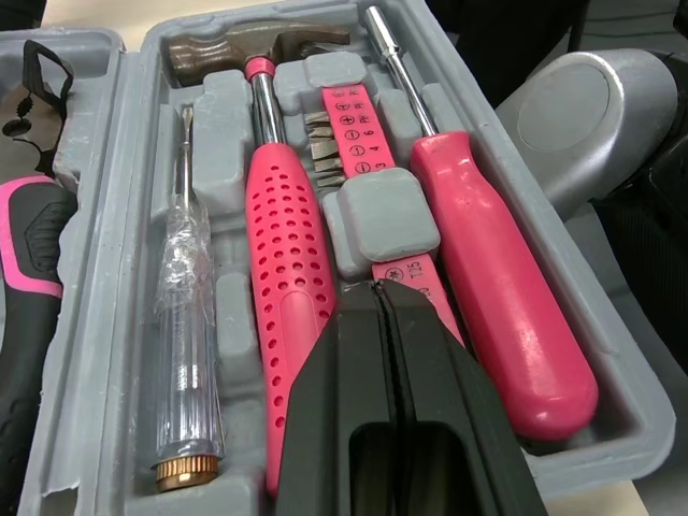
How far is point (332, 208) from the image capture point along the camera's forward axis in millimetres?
128

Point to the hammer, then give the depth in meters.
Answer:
(259, 47), 0.181 meters

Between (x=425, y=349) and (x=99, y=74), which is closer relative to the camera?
(x=425, y=349)

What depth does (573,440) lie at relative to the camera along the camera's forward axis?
0.295ft

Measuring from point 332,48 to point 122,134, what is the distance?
95 millimetres

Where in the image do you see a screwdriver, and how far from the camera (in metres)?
(495, 278), 0.103 metres

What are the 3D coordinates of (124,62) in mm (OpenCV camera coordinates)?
(-92, -82, 175)

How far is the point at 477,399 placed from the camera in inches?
2.38

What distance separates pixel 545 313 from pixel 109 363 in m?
0.102

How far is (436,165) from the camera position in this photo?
128mm

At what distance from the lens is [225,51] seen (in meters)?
0.182

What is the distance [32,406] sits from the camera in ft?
0.318

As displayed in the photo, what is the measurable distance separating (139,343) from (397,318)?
0.072 m

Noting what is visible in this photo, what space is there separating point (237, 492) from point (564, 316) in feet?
0.276

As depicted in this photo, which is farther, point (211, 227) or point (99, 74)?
point (99, 74)

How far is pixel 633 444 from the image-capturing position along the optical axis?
0.273 ft

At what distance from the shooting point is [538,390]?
8.7cm

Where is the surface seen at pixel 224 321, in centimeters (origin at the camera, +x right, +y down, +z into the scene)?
(-3.2, 1.7, 11.2)
